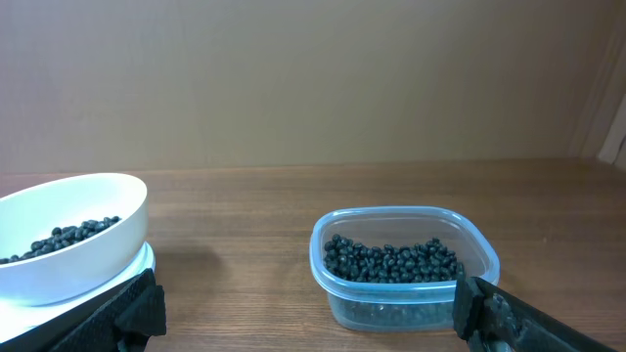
What's the camera's distance to the spot at pixel (74, 198)?
a: 0.65 m
b: 0.38 m
b

Is the spot at pixel (190, 300) farther from the camera than the spot at pixel (370, 163), or is it the other way around?
a: the spot at pixel (190, 300)
b: the spot at pixel (370, 163)
b

Is the spot at pixel (312, 334) more remote from the camera than the spot at pixel (615, 273)?
a: No
b: Yes
a

How far away from the viewer does the spot at pixel (413, 246) sit?
a: 0.08 m
b: 0.35 m
c: 0.17 m
b

How far off is the spot at pixel (513, 125) from whoever took this picture?
a: 0.37 m
b: 0.91 m
c: 0.58 m
c

